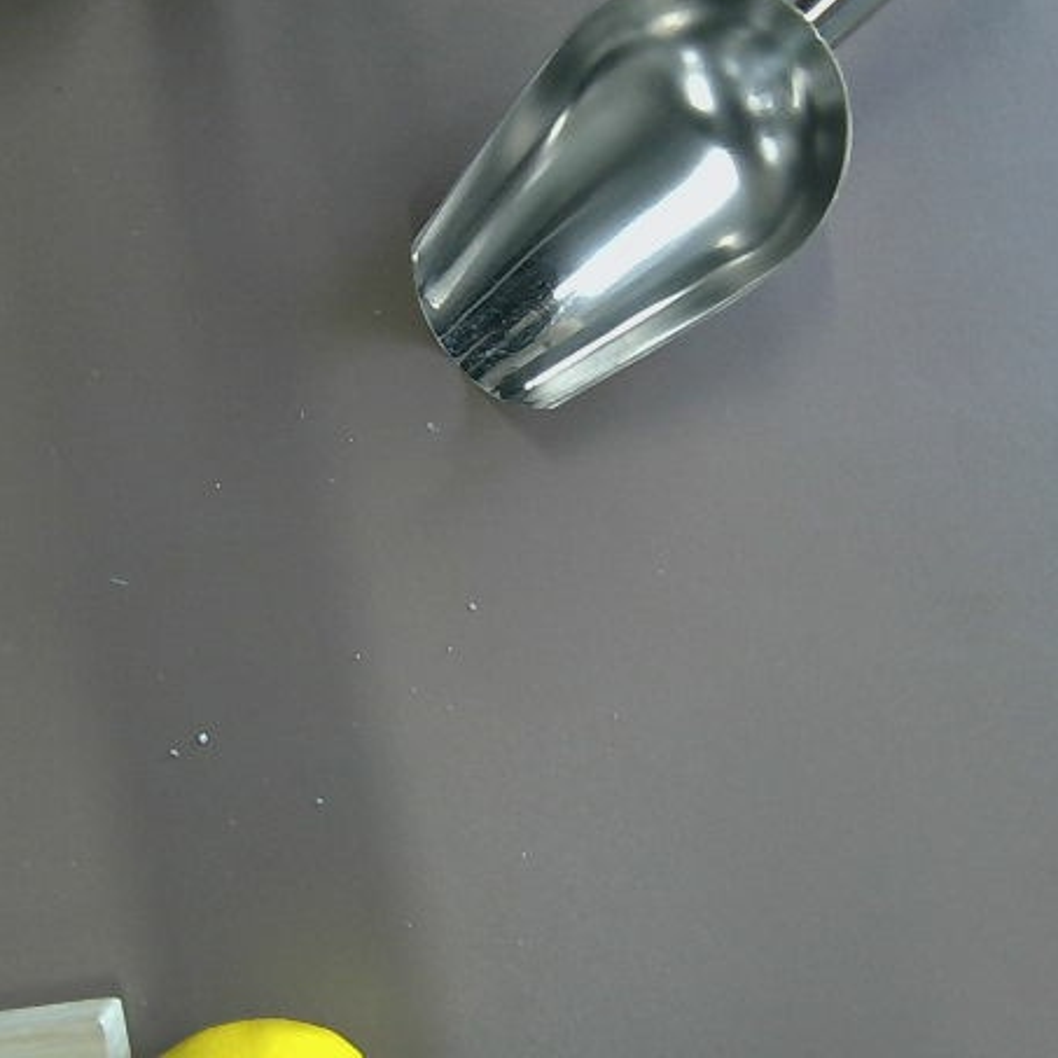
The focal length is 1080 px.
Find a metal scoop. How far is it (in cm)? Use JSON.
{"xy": [648, 183], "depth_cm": 33.8}
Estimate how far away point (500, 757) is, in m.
0.371
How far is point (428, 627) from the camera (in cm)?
37.0
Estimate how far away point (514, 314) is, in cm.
34.9
